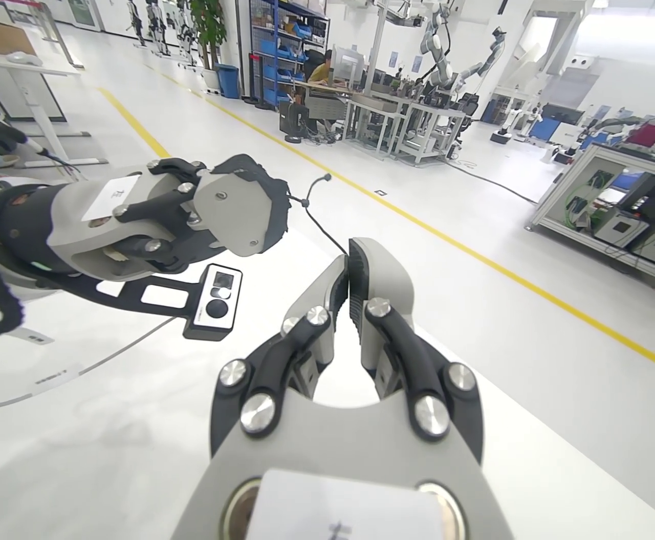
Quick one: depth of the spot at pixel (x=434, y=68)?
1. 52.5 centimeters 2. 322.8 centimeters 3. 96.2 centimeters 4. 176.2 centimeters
2
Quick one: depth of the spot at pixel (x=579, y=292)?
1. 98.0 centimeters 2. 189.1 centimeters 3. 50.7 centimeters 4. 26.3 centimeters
2
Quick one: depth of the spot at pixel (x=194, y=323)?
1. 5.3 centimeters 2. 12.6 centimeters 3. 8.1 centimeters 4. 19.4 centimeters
4
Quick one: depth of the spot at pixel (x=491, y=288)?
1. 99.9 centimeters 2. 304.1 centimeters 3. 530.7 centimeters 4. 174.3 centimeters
4
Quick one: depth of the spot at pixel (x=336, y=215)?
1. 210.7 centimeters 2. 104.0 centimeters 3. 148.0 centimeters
1
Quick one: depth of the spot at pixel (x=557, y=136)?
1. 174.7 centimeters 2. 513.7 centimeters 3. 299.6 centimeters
2
